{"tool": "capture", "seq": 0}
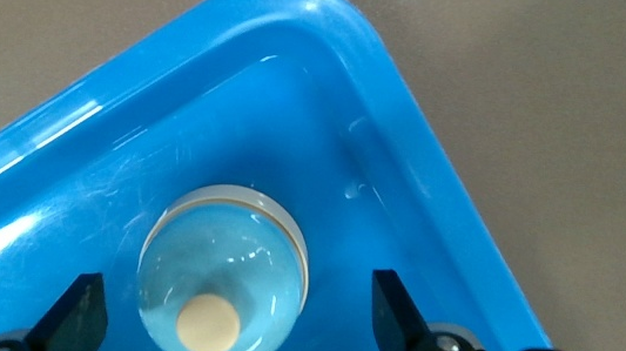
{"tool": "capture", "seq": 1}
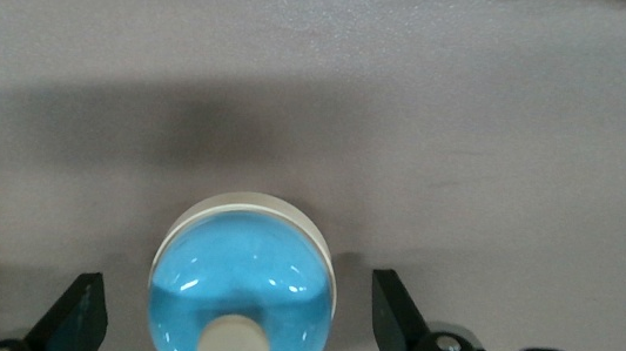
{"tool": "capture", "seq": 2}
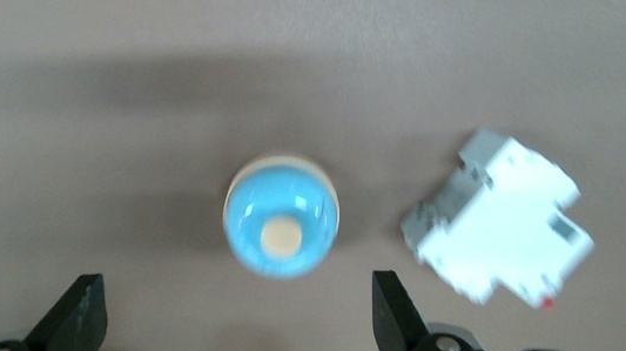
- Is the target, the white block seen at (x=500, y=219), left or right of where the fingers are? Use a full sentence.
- The white block seen at (x=500, y=219) lies to the gripper's right.
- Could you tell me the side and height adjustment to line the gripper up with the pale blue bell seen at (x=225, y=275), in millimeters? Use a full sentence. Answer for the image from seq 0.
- To point right at the pale blue bell seen at (x=225, y=275), I need to shift 3 millimetres left and 11 millimetres up.
